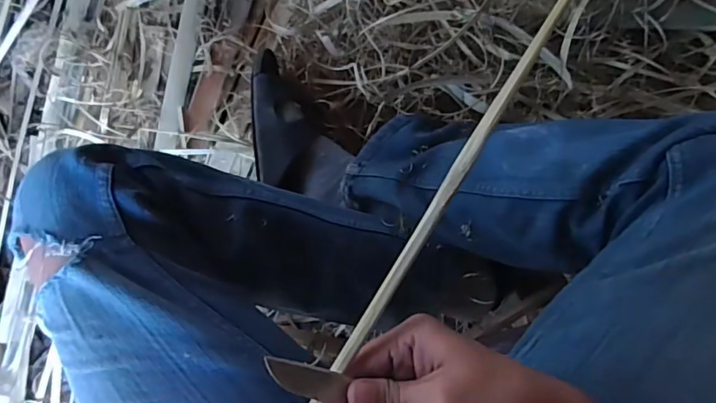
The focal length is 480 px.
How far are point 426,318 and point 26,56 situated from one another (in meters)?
0.70

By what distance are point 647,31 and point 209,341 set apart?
1.817ft

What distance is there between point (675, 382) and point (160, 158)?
0.44 metres

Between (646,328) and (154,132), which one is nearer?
(646,328)

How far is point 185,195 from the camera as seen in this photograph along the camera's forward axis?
1.461 feet

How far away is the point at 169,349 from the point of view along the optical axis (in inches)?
14.72

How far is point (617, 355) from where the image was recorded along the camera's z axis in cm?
34.0

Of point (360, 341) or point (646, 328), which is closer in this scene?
point (360, 341)

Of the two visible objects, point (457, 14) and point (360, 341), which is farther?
point (457, 14)

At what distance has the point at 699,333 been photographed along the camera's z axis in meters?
0.33

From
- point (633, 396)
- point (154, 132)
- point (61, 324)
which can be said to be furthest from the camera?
point (154, 132)

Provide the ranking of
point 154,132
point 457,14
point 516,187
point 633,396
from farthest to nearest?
point 154,132, point 457,14, point 516,187, point 633,396

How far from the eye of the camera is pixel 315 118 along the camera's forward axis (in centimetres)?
63.6

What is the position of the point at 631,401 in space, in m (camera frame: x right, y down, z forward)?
(0.182, 0.134, 0.327)

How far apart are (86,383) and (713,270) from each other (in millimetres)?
462

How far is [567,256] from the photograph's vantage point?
462 millimetres

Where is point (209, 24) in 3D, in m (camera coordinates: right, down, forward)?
(-0.204, -0.242, 0.659)

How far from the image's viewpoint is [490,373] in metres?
0.25

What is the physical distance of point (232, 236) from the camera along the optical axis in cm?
46.5

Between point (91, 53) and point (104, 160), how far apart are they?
0.34 m

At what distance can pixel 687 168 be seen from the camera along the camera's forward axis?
378 mm

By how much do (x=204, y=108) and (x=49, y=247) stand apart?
32.6cm

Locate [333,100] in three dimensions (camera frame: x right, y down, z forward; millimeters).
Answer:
(-34, -134, 637)
